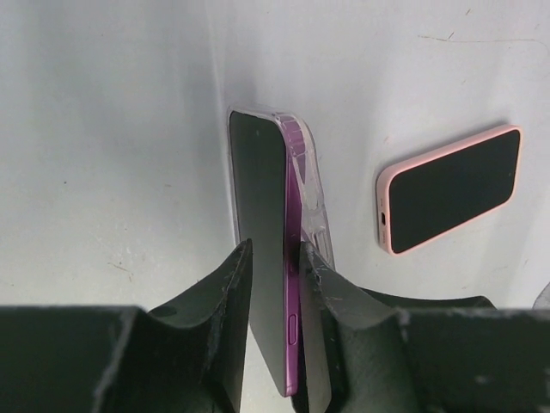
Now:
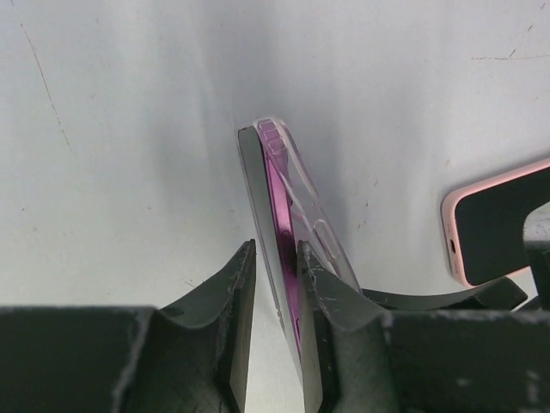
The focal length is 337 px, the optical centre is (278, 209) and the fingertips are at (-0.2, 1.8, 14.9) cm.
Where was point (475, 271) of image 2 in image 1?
[399, 241]
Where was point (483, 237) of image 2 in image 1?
[409, 210]
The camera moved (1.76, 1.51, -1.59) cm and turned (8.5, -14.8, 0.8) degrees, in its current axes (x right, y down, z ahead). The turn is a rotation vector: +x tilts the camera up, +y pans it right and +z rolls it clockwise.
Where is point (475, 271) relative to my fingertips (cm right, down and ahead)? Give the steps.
In image 1: (399, 241)
Lens distortion: small
Without the rotation = (399, 241) rotated by (-8.5, 14.8, -0.8) degrees = (516, 299)
Disparity in x = 516 − 475 = 41 px
Pixels from centre = 516 − 278 = 238 px
Depth = (focal length × move right − pixels from centre × move ahead) ÷ disparity = (337 × 1.76 − 238 × (-1.59)) ÷ 41 = (593.12 − (-378.42)) ÷ 41 = 971.54 ÷ 41 = 23.7 cm
Right of the camera ≈ 14.1 cm
Down from the camera ≈ 4.4 cm
Offset = (right, down, depth) − fingertips = (14.1, 4.4, 23.7) − (-0.2, 1.8, 14.9) = (14.3, 2.6, 8.8) cm
Between the fingers? no
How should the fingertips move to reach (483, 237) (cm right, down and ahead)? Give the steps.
In image 1: (409, 210)
Lens distortion: small
Without the rotation = (409, 210) rotated by (-8.5, 14.8, -0.8) degrees = (526, 262)
Disparity in x = 526 − 483 = 43 px
Pixels from centre = 526 − 278 = 248 px
Depth = (focal length × move right − pixels from centre × move ahead) ÷ disparity = (337 × 1.76 − 248 × (-1.59)) ÷ 43 = (593.12 − (-394.32)) ÷ 43 = 987.44 ÷ 43 = 23.0 cm
Right of the camera ≈ 14.2 cm
Down from the camera ≈ 2.0 cm
Offset = (right, down, depth) − fingertips = (14.2, 2.0, 23.0) − (-0.2, 1.8, 14.9) = (14.4, 0.2, 8.1) cm
Between the fingers? no
